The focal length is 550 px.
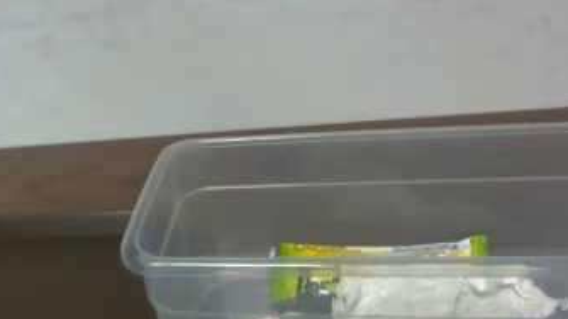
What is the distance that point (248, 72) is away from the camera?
1.924 feet

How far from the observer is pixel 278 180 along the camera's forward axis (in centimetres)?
35.5

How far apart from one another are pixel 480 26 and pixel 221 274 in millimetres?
442

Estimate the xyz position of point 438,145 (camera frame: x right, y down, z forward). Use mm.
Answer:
(90, -8, 349)

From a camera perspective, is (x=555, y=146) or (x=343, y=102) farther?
(x=343, y=102)

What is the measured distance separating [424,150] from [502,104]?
0.305 metres

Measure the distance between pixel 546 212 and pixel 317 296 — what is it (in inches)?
7.42

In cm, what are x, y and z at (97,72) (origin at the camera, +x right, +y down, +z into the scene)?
(-20.0, -9.4, 57.6)

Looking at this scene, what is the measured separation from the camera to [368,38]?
578 millimetres

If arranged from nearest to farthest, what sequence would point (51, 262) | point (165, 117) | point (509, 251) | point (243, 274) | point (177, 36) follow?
point (243, 274) < point (509, 251) < point (51, 262) < point (177, 36) < point (165, 117)

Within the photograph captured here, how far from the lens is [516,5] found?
0.573 meters

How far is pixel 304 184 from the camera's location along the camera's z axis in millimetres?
357

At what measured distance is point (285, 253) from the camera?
0.358m

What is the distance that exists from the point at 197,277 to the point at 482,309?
5.00 inches

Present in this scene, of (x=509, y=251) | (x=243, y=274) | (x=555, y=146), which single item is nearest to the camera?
(x=243, y=274)

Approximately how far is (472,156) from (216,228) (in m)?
0.163

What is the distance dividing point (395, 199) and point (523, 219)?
79 mm

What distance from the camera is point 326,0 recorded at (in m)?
0.559

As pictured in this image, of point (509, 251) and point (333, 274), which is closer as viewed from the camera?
point (333, 274)

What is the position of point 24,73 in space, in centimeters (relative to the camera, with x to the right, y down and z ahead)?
(-28.2, -9.5, 57.2)

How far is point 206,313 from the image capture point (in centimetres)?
24.5

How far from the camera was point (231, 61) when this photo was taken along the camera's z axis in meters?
0.581
